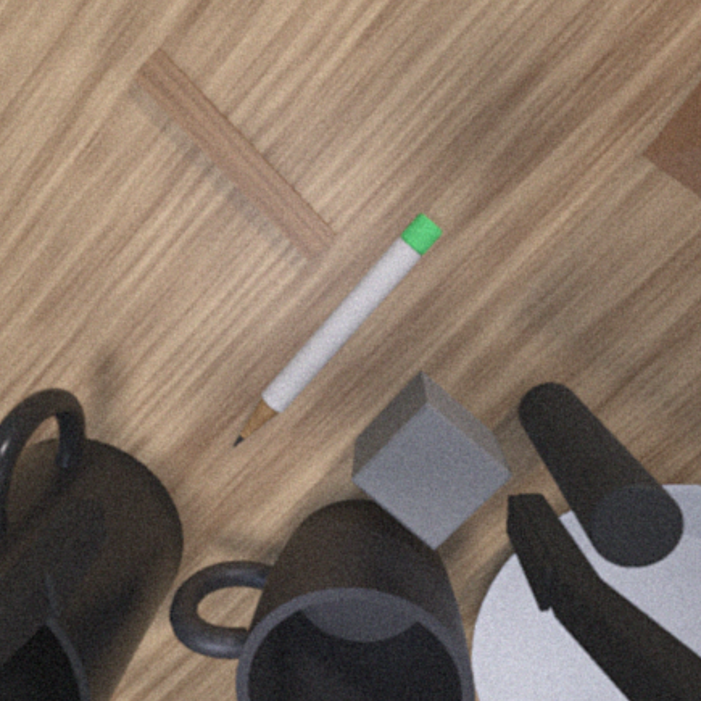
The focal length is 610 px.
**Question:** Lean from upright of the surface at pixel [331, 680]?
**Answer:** 5°

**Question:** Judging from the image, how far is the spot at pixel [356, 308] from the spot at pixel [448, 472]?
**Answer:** 6.5 centimeters

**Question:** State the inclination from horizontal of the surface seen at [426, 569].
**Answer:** 87°

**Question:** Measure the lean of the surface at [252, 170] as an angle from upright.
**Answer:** 90°

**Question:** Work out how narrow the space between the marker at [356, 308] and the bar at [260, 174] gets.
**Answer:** 1.8 centimeters

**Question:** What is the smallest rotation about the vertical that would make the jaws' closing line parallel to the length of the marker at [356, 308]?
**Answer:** 48°

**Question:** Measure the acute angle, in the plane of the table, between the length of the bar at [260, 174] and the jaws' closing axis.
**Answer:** 47°

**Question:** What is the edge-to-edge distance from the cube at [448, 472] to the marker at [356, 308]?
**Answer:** 2.9 centimeters

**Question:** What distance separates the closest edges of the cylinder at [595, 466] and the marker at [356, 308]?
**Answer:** 6.5 centimeters

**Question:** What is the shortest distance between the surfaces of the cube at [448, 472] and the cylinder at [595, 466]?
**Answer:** 1.1 centimeters

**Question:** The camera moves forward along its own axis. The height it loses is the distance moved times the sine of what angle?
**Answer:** 75°

